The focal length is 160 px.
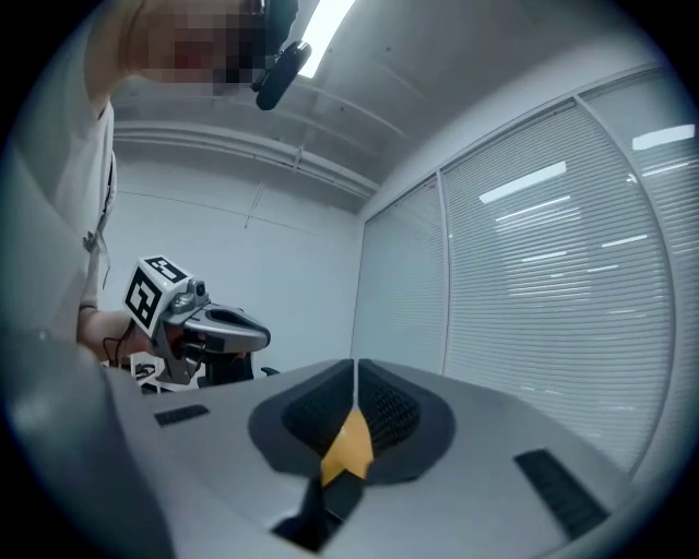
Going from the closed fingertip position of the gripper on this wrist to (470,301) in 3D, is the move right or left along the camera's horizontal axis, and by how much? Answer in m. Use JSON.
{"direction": "right", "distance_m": 0.620}

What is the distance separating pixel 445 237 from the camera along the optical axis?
95.1 cm

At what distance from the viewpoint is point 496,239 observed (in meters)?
0.661

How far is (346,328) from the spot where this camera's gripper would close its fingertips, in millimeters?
1878

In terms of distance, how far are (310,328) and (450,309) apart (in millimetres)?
1404

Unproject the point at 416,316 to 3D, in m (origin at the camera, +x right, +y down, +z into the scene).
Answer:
(0.434, 0.256, 1.060)

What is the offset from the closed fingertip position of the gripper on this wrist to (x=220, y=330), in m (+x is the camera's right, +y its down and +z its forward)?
(-0.138, 0.004, 0.041)

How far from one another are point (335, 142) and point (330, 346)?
2.686 metres

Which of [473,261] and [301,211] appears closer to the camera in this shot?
[473,261]

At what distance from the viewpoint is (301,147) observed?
1.321 metres

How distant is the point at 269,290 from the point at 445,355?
164.5cm

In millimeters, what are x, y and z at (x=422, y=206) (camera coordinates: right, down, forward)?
(546, -561, 1179)

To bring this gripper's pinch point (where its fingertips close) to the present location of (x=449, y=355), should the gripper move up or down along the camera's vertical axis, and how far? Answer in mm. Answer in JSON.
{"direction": "down", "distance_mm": 373}

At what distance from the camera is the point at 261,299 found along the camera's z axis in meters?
1.578

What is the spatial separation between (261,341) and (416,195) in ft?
4.803

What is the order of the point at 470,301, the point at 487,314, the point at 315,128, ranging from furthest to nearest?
the point at 315,128 → the point at 470,301 → the point at 487,314

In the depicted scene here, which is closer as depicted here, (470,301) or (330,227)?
(470,301)

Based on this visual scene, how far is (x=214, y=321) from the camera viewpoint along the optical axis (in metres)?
0.157

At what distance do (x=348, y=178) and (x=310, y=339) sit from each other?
1852mm

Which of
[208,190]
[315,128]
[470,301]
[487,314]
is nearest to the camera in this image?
[487,314]

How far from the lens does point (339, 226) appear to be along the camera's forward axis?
208.7 centimetres

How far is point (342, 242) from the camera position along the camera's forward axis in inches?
81.48

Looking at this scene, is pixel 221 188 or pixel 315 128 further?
pixel 315 128

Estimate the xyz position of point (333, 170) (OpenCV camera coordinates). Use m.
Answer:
(-0.205, -1.172, 1.606)

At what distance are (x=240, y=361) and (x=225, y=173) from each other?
2.176m

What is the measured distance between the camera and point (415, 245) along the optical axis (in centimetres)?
118.5

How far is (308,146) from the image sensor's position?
185.1 centimetres
